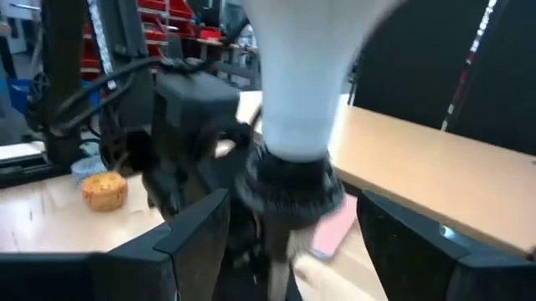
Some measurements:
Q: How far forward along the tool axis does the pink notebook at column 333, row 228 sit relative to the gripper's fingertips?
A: Approx. 26.0 centimetres.
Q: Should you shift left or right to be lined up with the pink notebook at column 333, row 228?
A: Right.
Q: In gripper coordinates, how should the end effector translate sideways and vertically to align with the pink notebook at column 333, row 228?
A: Right 9.0 centimetres; down 20.7 centimetres.
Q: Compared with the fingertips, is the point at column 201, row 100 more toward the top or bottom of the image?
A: Top.
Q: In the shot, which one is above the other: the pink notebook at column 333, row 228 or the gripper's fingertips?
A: The gripper's fingertips.
